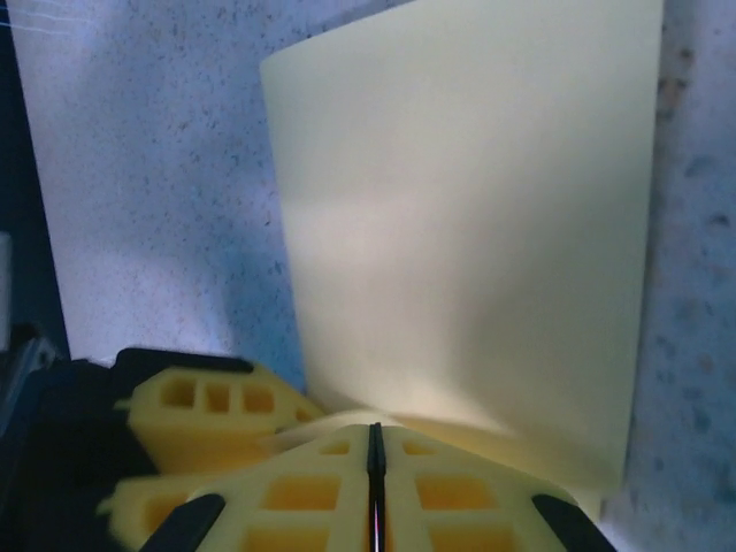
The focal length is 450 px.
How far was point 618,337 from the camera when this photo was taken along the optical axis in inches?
3.04

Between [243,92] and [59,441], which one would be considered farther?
[243,92]

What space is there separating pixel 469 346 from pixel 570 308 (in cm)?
2.5

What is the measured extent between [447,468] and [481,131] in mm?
63

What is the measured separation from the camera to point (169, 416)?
4.73 inches

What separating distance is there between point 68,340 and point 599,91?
677mm

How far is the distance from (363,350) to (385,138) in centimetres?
5.7

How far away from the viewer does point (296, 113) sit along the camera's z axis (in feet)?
0.441

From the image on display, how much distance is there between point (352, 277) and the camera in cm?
12.6

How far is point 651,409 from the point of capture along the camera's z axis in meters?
0.075

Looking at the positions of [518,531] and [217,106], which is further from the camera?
[217,106]

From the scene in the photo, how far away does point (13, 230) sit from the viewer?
0.551 meters

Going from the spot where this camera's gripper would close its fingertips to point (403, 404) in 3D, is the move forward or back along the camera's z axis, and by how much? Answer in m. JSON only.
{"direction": "forward", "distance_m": 0.026}

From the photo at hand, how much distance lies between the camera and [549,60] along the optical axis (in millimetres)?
77

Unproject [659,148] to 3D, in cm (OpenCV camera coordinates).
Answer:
(4.5, -2.0, 6.8)

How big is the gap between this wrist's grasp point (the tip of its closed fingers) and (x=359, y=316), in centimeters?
4.2

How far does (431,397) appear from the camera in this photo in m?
0.111

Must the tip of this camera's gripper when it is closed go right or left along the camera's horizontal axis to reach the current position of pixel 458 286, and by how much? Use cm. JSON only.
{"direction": "right", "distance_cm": 1.8}

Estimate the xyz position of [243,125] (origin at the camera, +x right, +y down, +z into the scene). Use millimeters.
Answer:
(-45, -55, 160)

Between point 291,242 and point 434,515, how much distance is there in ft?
0.346

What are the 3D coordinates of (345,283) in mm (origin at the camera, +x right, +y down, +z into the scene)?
(-7, 1, 129)

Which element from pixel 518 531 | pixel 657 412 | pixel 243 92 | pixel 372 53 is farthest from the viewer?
pixel 243 92

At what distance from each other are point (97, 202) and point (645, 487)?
1.246 feet

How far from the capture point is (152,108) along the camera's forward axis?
22.3 cm

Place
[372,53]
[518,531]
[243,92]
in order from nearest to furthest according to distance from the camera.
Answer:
[518,531]
[372,53]
[243,92]

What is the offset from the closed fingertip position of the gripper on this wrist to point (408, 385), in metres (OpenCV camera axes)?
(0.009, -0.007, 0.024)
